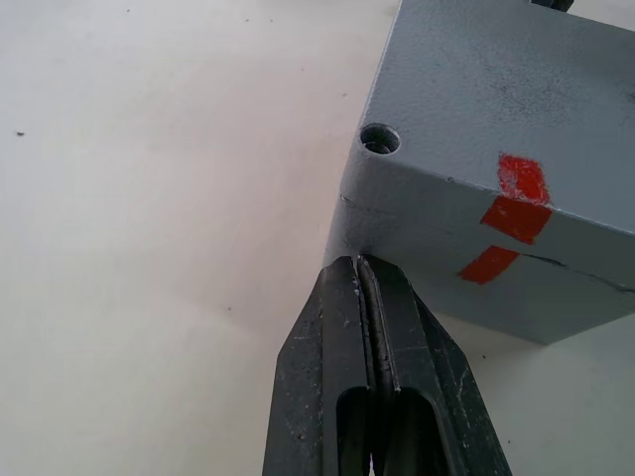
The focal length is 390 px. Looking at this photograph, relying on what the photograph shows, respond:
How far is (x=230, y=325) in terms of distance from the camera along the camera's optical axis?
0.353ft

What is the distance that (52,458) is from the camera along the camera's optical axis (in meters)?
0.088

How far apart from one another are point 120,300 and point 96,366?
0.059 feet

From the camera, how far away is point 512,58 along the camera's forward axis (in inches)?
3.52

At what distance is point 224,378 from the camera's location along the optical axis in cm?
10.1

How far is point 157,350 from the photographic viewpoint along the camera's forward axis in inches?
4.01

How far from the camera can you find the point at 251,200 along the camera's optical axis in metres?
0.128

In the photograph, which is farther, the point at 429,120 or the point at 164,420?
the point at 164,420

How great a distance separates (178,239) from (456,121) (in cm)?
8.5

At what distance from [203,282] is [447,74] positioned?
8.3cm

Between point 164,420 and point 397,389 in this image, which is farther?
point 164,420

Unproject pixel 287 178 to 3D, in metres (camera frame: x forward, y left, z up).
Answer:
(0.134, 0.011, 0.021)

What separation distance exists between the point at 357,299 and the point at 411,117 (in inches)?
1.43

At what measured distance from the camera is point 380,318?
0.070m

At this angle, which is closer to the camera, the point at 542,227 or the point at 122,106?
the point at 542,227

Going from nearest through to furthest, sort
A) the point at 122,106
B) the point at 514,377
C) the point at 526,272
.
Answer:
the point at 526,272, the point at 514,377, the point at 122,106

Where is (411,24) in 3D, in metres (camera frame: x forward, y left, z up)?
(0.091, -0.022, 0.051)

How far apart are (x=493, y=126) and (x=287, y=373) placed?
60 millimetres

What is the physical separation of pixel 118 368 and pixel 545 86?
0.122m

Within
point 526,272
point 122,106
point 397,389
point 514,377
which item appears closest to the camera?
point 397,389

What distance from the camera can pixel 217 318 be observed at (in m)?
0.108

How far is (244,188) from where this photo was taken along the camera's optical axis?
0.130 meters

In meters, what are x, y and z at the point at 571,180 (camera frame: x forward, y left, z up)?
(0.070, -0.046, 0.011)
